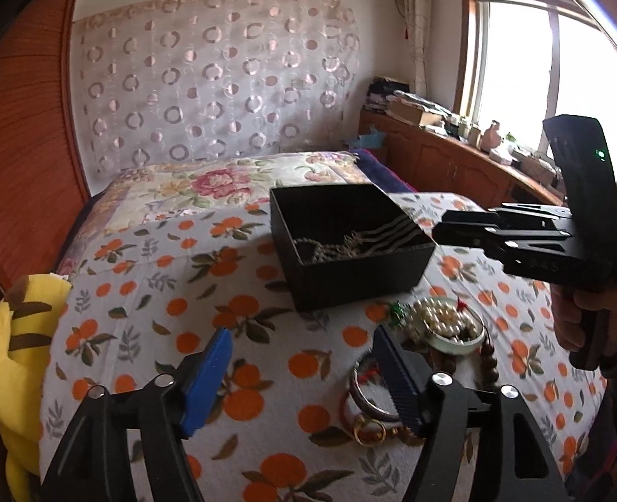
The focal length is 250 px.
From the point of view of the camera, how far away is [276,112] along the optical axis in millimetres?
1844

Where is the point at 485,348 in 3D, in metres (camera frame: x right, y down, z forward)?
(0.160, 0.084, 0.173)

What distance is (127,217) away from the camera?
0.740 m

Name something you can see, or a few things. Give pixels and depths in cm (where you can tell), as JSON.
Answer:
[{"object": "circle-patterned sheer curtain", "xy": [213, 80], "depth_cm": 149.4}, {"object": "yellow striped plush toy", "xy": [16, 355]}, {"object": "orange-printed white bedspread", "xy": [148, 314], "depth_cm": 19.2}, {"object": "window", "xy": [551, 67]}, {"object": "flower-patterned quilt", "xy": [222, 178], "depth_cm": 107.8}, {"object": "open black square box", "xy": [351, 248], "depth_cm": 27.0}]

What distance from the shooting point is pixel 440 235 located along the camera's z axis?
0.178 m

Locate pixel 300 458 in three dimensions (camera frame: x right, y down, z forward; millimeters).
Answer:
(-4, 127, 117)

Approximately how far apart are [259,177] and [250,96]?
108.8 centimetres

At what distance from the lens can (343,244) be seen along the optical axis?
0.940 feet

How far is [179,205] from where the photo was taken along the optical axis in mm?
881

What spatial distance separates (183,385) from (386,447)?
0.454ft

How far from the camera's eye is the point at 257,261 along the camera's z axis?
0.848ft

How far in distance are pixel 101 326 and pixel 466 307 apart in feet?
1.140

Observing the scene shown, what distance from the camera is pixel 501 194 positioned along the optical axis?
3.432 ft

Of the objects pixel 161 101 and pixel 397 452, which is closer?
pixel 397 452

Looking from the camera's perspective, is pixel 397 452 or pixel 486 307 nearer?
pixel 397 452

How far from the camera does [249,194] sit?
38.17 inches

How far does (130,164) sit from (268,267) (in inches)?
81.40

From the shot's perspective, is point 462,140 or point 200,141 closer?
point 462,140
